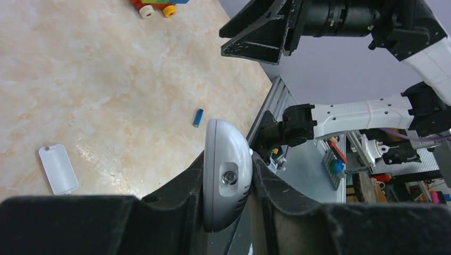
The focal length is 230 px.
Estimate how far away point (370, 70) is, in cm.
71.7
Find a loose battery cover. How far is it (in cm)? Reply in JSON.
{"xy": [58, 169], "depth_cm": 27.6}
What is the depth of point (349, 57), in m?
0.72
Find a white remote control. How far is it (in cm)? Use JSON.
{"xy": [226, 159], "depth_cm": 8.6}
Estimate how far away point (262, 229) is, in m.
0.07
